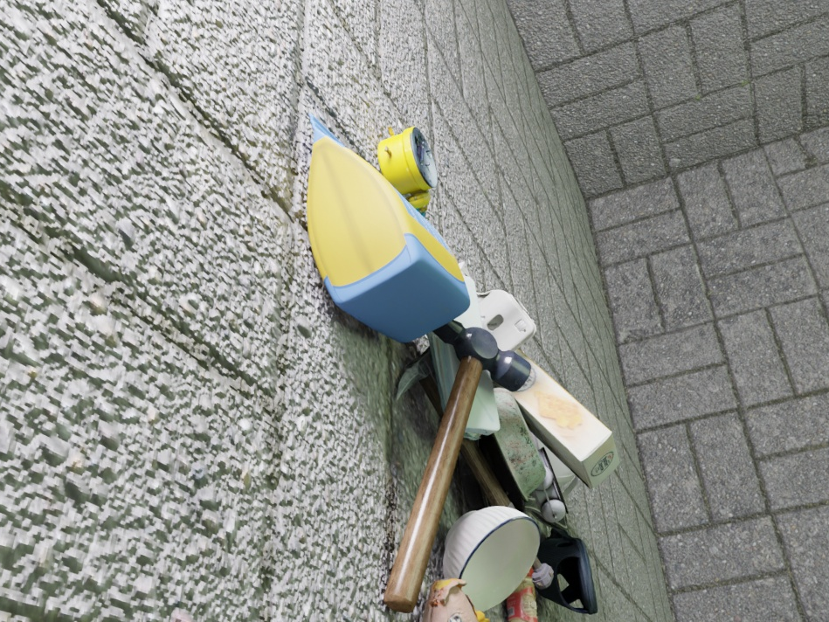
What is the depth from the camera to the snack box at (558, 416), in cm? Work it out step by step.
Opposite edges: (528, 387), (612, 472)
True size across the view ≈ 16.1 cm
Size in pixels = √((612 - 528)² + (472 - 387)²) = 120 px
Focal length ≈ 800 px
Depth = focal length · true size / size in pixels = 800 · 16.1 / 120 = 107.3 cm
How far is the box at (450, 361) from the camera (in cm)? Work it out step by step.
Opposite edges: (465, 280), (494, 433)
True size across the view ≈ 18.0 cm
Size in pixels = √((494 - 465)² + (433 - 280)²) = 156 px
Depth = focal length · true size / size in pixels = 800 · 18.0 / 156 = 92.3 cm
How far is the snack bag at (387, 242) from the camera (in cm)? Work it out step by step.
Opposite edges: (312, 145), (469, 304)
True size across the view ≈ 22.9 cm
Size in pixels = √((469 - 312)² + (304 - 145)²) = 223 px
Depth = focal length · true size / size in pixels = 800 · 22.9 / 223 = 82.2 cm
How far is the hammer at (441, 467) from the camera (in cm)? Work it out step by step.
Opposite edges: (467, 326), (412, 611)
True size across the view ≈ 29.0 cm
Size in pixels = √((467 - 412)² + (611 - 326)²) = 290 px
Depth = focal length · true size / size in pixels = 800 · 29.0 / 290 = 80.0 cm
